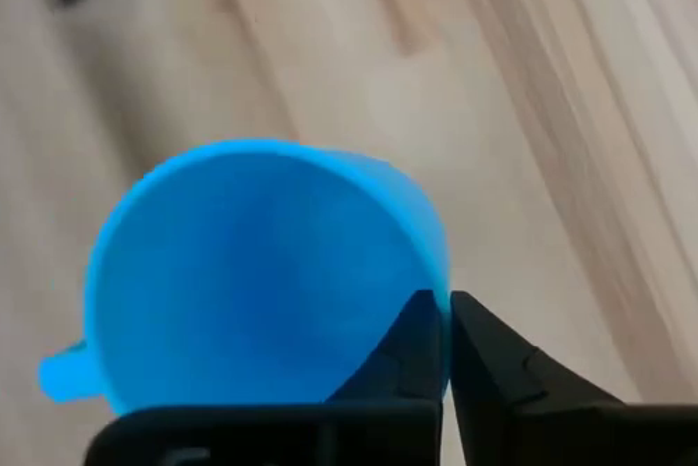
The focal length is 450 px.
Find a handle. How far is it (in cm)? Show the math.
Position in the image: (68, 370)
Opposite edges: (58, 355), (79, 397)
Apparent size = sqrt((79 - 58)**2 + (397 - 355)**2) = 47 px
Real size ~ 1.3 cm
Depth = focal length * real size / apparent size = 450 * 1.3 / 47 = 12.4 cm
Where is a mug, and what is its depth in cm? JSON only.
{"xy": [269, 249], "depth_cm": 15.4}
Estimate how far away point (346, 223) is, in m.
0.158
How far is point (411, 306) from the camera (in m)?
0.094
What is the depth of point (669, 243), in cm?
24.2
